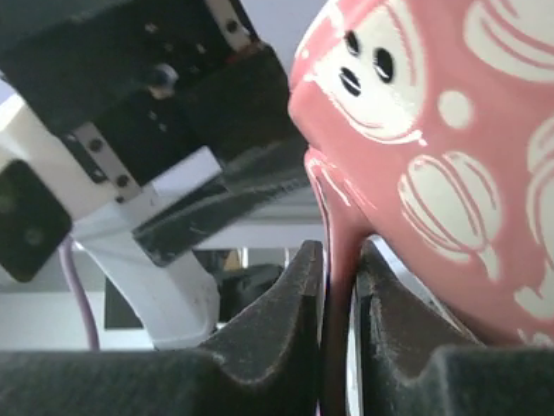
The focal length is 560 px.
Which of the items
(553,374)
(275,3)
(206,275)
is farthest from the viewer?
(275,3)

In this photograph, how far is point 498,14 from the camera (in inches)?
3.14

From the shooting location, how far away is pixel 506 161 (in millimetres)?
86

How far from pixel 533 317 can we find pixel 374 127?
44mm

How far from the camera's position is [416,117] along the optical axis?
0.298 ft

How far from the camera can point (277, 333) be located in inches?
3.31

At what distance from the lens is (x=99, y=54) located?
0.23 m

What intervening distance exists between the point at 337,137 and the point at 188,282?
0.37 m

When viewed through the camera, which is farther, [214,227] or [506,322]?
[214,227]

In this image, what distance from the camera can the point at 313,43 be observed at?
10.2 cm

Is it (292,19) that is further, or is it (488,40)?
(292,19)

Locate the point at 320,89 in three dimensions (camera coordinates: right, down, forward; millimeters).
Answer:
(8, -22, 101)

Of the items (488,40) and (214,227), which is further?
(214,227)

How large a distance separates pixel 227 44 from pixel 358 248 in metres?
0.17

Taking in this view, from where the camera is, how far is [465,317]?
0.338 feet

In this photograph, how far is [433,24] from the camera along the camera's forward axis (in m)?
0.08

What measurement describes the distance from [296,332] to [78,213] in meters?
0.21

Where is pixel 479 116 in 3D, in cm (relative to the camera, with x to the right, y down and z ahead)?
(3.3, -1.5, 8.5)

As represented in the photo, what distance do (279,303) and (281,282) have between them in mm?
13

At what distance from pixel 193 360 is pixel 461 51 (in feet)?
0.22

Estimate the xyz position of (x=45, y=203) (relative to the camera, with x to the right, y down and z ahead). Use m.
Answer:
(-0.101, -0.002, 0.257)

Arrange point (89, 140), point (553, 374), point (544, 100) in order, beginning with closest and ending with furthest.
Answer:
point (553, 374), point (544, 100), point (89, 140)

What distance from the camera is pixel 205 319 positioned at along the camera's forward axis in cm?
47.3
